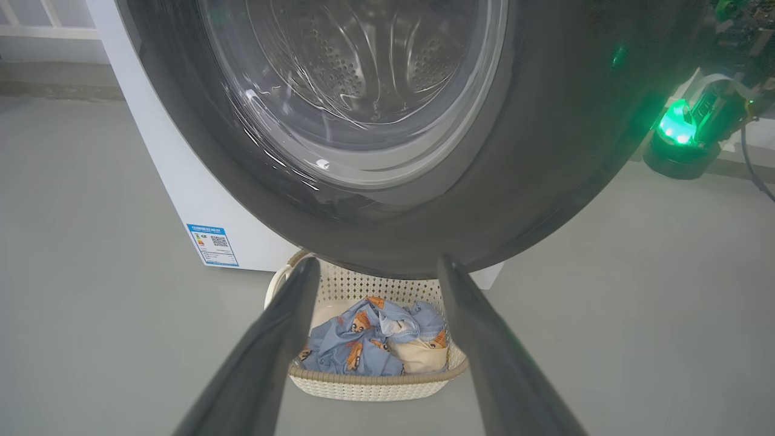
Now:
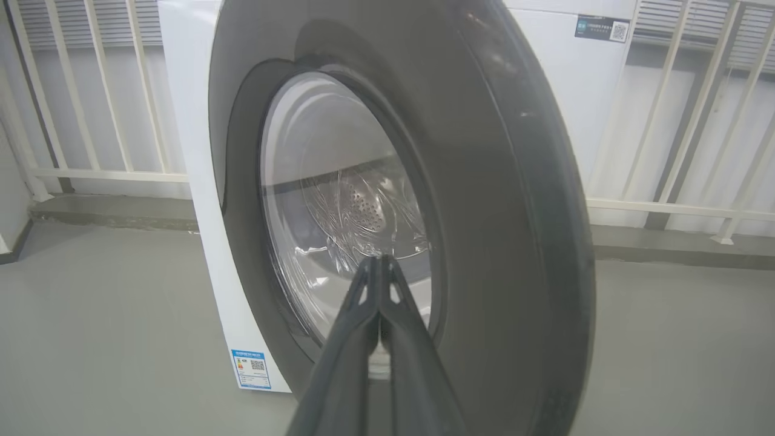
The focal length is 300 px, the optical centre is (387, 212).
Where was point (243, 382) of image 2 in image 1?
[207, 259]
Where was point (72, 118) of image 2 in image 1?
out of view
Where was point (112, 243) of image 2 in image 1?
[53, 115]
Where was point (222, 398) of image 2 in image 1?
[187, 273]
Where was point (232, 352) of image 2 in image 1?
[189, 227]
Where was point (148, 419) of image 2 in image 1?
[108, 294]
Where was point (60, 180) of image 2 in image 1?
out of view
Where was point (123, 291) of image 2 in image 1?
[70, 167]
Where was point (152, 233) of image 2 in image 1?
[99, 105]
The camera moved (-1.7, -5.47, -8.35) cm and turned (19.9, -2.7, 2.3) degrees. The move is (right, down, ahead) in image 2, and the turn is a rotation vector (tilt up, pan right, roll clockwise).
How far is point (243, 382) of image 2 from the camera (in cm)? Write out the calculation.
Same point in image 1: (207, 259)
Lens distortion: small
With the camera's turn undone = (207, 259) rotated by (-19.9, 2.7, -2.3) degrees = (209, 382)
Shift in x = 209 - 243 = -34 px
Pixels from centre = 209 - 387 = -178 px
Depth = (focal length * move right - pixels from centre * move ahead) / shift = (300 * (-1.7) - (-178) * (-8.35)) / (-34) = (-510 - 1486.3) / (-34) = -1996.3 / (-34) = 58.7 cm
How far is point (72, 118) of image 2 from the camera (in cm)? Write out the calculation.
Same point in image 1: out of view, so can't triangulate
Depth by eye ≈ 117.0 cm
